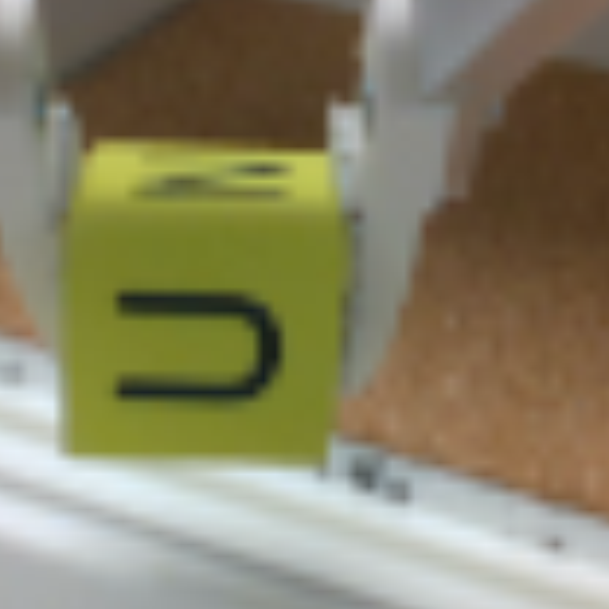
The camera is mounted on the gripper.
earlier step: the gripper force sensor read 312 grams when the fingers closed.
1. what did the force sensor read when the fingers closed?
it read 312 grams.
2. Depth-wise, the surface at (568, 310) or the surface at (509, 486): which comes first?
surface at (509, 486)
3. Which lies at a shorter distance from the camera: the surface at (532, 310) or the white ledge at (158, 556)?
white ledge at (158, 556)
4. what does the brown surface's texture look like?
it looks speckled and grainy, kind of like cork.
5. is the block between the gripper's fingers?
yes, it's right between the two fingers.
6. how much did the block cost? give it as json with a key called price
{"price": "can't tell from the photo"}
